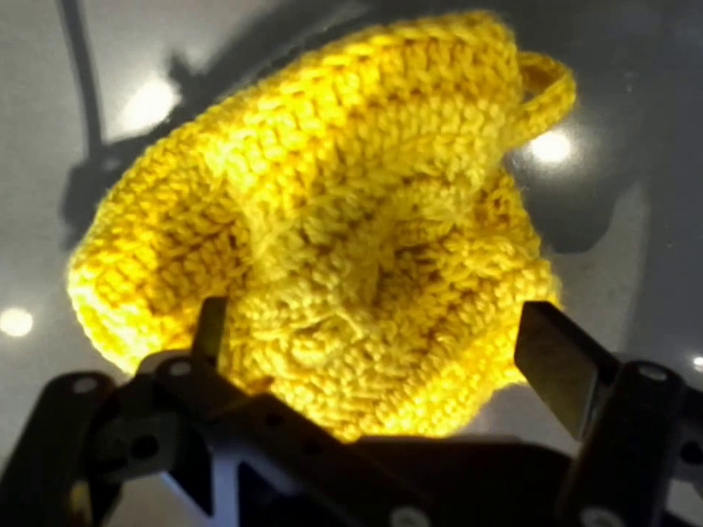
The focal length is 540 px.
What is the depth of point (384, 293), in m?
0.177
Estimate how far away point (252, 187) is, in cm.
16.0
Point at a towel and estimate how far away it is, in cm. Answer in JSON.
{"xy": [350, 219], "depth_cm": 16.2}
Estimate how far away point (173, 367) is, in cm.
11.5
